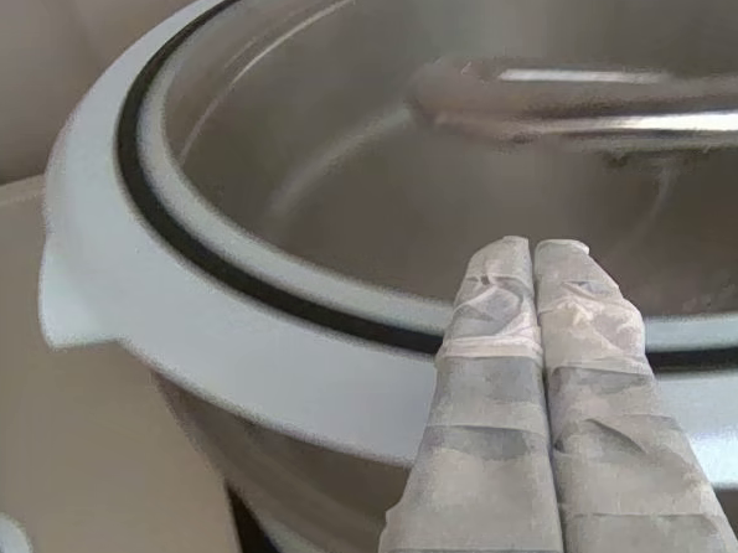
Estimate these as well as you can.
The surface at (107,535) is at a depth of 13.6 inches.
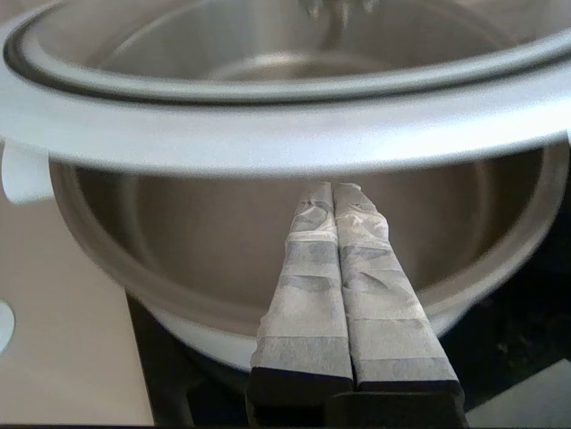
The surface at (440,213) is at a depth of 12.1 inches.
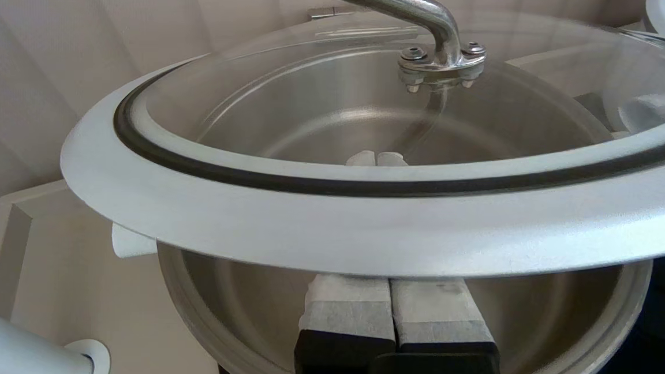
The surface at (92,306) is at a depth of 13.2 inches.
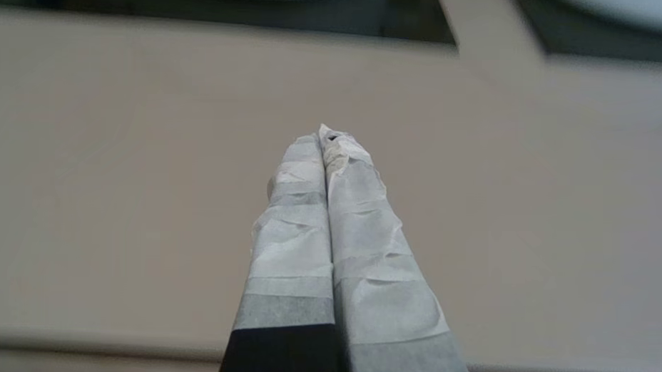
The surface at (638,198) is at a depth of 13.1 inches.
